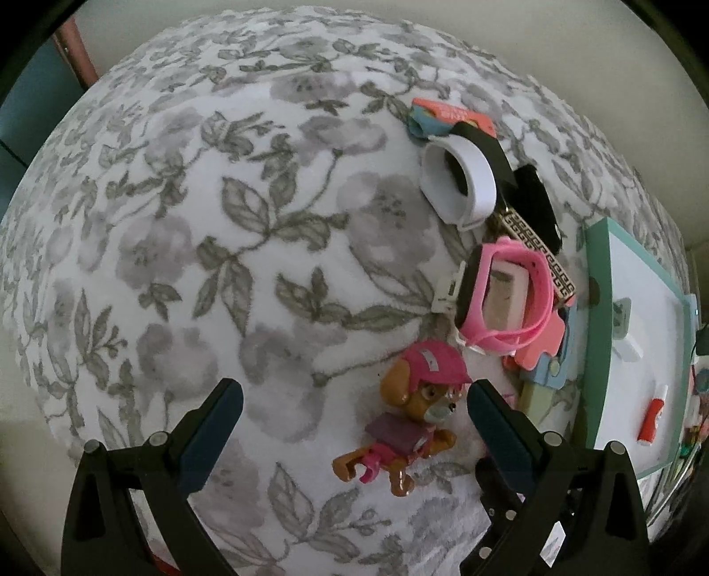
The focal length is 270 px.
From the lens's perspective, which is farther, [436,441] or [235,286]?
[235,286]

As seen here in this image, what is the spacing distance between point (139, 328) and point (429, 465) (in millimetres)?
203

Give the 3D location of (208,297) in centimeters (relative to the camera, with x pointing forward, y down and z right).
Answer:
(14.7, -0.4, -8.7)

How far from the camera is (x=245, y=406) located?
0.450 ft

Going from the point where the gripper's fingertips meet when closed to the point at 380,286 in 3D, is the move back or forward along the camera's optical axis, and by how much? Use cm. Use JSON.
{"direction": "forward", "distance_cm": 2.5}

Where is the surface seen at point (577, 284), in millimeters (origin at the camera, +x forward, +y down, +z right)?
(167, -17, 184)

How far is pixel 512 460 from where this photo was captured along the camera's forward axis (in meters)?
0.066

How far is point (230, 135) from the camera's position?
171mm

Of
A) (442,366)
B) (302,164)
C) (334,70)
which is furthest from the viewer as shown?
(334,70)

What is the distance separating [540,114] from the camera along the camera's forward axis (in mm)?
209

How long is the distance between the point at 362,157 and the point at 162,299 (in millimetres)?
166

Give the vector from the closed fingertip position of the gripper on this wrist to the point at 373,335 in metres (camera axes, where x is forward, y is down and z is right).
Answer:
(0.020, -0.018, 0.012)

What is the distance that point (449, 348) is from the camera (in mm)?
126

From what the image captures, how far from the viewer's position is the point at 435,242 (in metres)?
0.164

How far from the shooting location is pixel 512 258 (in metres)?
0.131

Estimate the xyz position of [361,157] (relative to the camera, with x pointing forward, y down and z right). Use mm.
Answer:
(173, -104, 6)

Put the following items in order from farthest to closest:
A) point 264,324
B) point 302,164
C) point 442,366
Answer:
point 302,164 → point 264,324 → point 442,366

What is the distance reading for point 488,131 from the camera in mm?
166

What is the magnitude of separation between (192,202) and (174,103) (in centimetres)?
16.2

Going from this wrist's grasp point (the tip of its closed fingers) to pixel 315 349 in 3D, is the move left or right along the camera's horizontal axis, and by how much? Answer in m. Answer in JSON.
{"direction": "left", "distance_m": 0.020}

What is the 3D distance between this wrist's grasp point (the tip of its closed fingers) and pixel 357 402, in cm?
2.2

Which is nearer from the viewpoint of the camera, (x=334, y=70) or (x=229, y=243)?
(x=229, y=243)

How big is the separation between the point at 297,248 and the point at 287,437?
0.109 meters

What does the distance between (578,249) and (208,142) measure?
32.6cm

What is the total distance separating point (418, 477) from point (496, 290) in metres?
0.117

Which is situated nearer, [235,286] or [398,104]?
[235,286]

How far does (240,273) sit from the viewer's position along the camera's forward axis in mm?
151
